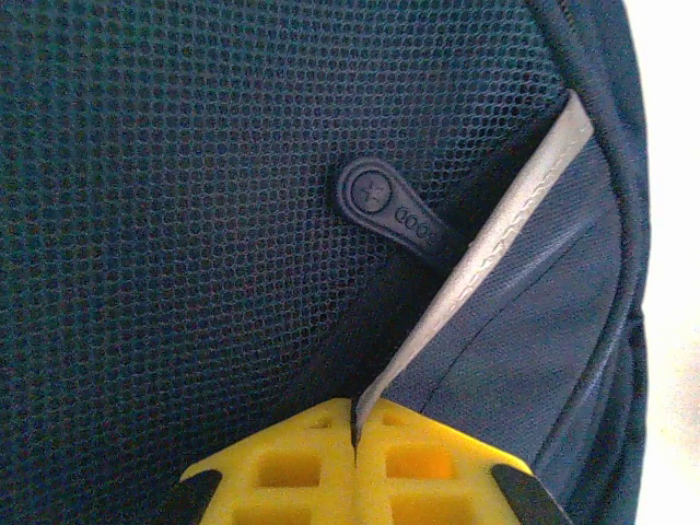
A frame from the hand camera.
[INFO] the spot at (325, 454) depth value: 0.069 m.
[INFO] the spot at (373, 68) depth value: 0.086 m.
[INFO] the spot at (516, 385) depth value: 0.122 m.
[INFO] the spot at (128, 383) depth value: 0.077 m.
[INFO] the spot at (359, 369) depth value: 0.095 m.
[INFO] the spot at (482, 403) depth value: 0.117 m.
